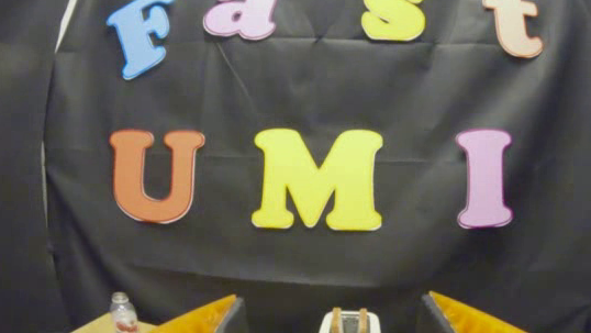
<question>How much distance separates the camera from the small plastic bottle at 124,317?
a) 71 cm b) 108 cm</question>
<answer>a) 71 cm</answer>
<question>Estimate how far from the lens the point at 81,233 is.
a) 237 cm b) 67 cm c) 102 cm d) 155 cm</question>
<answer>c) 102 cm</answer>
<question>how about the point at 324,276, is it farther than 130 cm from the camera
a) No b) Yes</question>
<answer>a) No</answer>
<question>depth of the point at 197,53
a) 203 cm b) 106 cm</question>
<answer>b) 106 cm</answer>
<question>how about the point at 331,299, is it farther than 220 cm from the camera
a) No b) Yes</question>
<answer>a) No</answer>
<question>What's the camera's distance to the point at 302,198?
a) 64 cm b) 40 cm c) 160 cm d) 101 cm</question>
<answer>d) 101 cm</answer>
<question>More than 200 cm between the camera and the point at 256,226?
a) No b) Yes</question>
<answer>a) No</answer>
